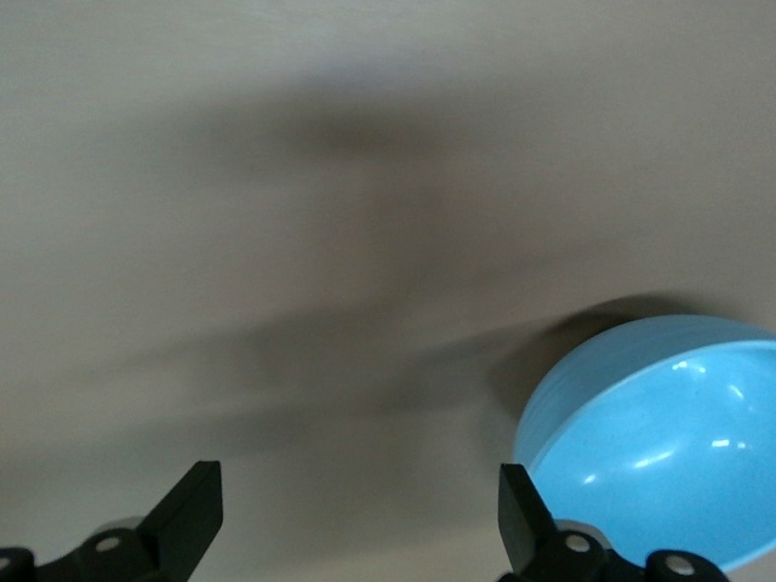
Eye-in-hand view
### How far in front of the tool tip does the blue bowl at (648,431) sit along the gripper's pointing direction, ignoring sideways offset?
5.8 centimeters forward.

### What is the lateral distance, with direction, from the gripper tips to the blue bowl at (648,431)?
Close to 13.2 centimeters right.

